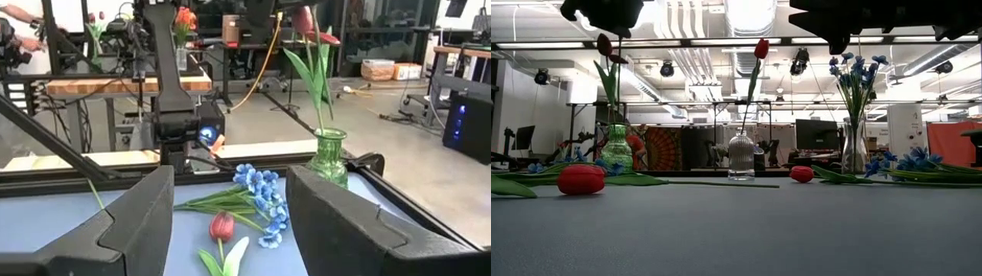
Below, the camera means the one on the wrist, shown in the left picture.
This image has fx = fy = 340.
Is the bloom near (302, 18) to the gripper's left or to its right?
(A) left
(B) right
(B) right
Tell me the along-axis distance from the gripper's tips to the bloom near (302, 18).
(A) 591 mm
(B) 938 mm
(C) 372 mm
(C) 372 mm
